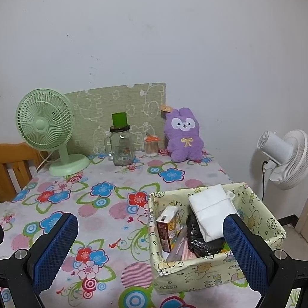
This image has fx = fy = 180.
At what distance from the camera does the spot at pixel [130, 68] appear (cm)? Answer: 67.5 cm
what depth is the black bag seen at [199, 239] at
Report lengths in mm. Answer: 258 mm
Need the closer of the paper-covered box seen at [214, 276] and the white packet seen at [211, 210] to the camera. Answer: the paper-covered box
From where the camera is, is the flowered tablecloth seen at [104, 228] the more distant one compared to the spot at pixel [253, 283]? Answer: yes
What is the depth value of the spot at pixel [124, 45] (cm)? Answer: 63.5 cm
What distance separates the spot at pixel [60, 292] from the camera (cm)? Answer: 21.6 cm
